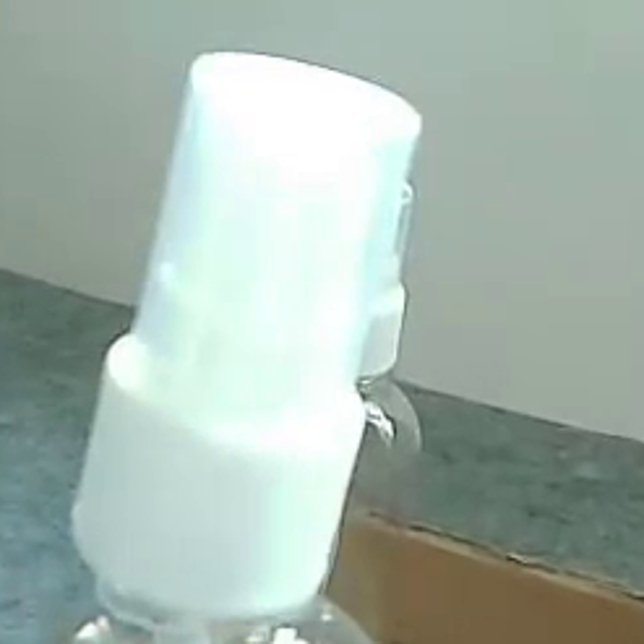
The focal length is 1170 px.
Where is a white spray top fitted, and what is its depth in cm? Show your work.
Pixel: (228, 423)
Endpoints: (136, 318), (358, 366)
Apparent size = sqrt((358 - 136)^2 + (366 - 318)^2) = 227 px
Actual size: about 1.7 cm
Depth = focal length * actual size / apparent size = 1170 * 1.7 / 227 = 8.8 cm
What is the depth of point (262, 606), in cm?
9.3
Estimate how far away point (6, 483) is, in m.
0.407
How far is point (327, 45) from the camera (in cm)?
44.4
